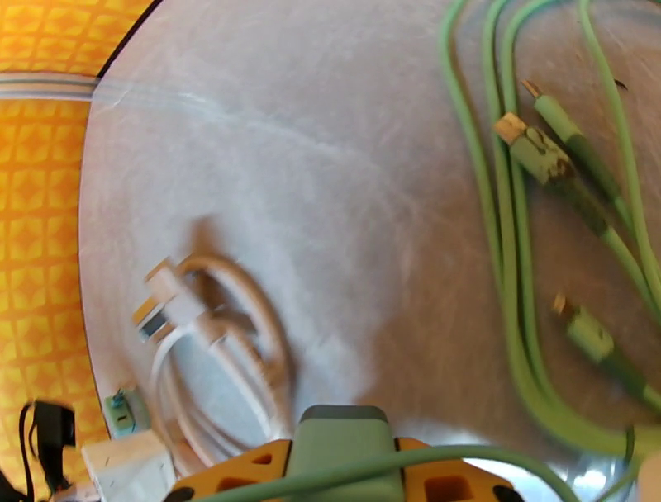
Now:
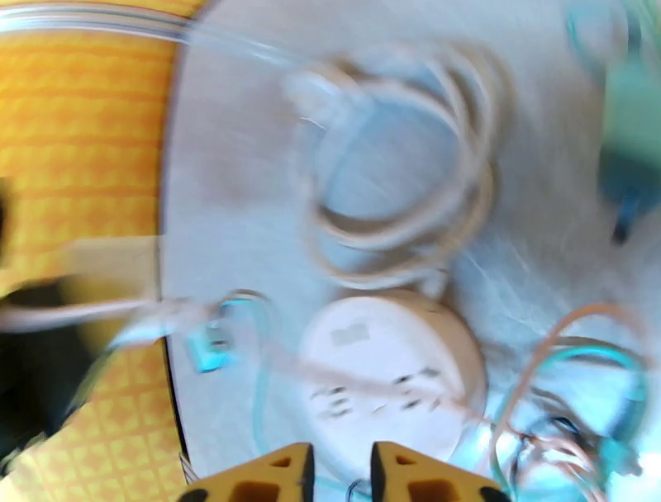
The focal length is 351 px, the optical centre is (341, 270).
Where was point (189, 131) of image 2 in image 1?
[88, 213]
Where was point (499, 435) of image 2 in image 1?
out of view
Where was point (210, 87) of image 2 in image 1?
[97, 173]
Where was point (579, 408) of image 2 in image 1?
out of view
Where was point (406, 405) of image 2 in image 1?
out of view
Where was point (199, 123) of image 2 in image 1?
[92, 208]
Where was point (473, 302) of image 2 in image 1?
hidden
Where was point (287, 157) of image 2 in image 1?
[137, 277]
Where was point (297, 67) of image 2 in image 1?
[138, 182]
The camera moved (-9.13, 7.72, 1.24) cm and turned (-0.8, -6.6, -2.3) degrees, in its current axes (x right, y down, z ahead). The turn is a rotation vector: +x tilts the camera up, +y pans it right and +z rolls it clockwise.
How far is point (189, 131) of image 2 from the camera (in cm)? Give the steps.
Match in image 1: (88, 213)
Lens distortion: too large to triangulate
Depth by eye ~ 36.1 cm
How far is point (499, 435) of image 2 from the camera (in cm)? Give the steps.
Match in image 1: out of view, so can't triangulate
Depth by eye ~ 14.6 cm
